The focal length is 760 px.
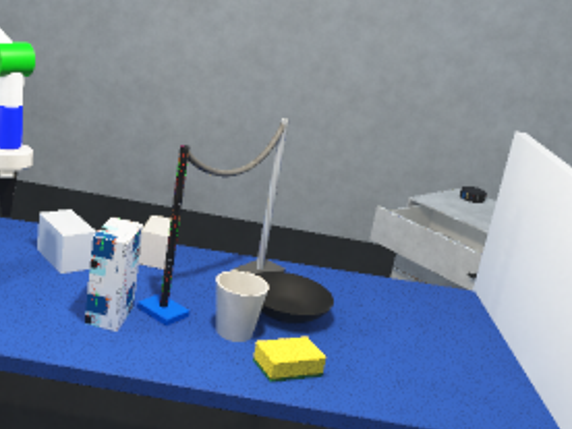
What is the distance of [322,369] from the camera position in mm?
1247

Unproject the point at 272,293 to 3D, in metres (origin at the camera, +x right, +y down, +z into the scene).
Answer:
(-0.029, 0.147, 1.464)

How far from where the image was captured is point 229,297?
1.259 m

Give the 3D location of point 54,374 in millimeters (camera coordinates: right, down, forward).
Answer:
(-349, 244, 1137)

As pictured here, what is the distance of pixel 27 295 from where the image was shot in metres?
1.295

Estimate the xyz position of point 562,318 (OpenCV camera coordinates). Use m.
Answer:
(0.415, 0.156, 1.294)

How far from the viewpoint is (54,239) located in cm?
139.3

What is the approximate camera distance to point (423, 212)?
2833 millimetres

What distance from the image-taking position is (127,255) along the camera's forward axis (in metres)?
1.209

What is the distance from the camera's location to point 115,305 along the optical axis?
1.231 meters

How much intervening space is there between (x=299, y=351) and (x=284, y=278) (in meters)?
0.260

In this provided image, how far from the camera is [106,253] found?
3.941 ft

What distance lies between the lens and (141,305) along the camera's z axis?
4.333ft
